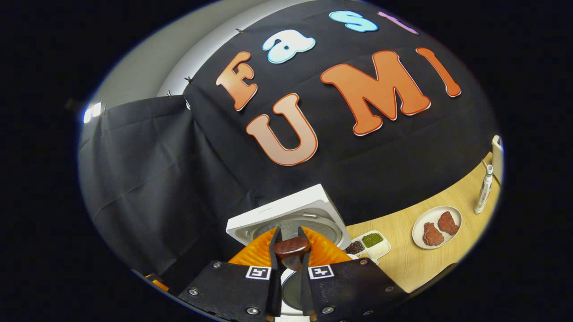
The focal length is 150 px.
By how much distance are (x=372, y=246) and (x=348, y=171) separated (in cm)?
36.7

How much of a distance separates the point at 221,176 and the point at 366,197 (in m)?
0.788

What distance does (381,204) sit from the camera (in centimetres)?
55.3

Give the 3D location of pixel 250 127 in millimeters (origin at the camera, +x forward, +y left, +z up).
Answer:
(676, 192, 208)

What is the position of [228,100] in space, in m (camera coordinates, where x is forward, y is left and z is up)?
(0.658, 0.327, 0.397)

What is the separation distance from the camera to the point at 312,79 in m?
0.456

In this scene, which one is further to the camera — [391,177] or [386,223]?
[391,177]

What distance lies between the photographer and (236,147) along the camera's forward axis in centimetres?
77.2

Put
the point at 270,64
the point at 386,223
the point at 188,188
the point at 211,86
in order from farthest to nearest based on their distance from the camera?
the point at 211,86, the point at 188,188, the point at 270,64, the point at 386,223

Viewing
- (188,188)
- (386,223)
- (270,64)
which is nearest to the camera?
(386,223)

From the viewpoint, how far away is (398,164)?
1.484 ft

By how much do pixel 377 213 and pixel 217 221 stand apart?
824 mm

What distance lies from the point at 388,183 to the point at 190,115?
4.066 feet

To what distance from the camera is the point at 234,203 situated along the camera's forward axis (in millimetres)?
743

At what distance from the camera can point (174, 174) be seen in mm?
540

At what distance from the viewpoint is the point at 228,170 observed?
81.7 cm

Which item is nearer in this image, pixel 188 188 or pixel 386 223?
pixel 386 223

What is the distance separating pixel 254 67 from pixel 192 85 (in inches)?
24.07

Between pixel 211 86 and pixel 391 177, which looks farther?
pixel 211 86

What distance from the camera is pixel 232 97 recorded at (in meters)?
0.638

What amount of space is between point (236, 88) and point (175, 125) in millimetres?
462

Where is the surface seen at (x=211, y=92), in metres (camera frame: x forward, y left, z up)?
(0.677, 0.468, 0.499)

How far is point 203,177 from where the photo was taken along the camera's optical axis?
2.202 feet
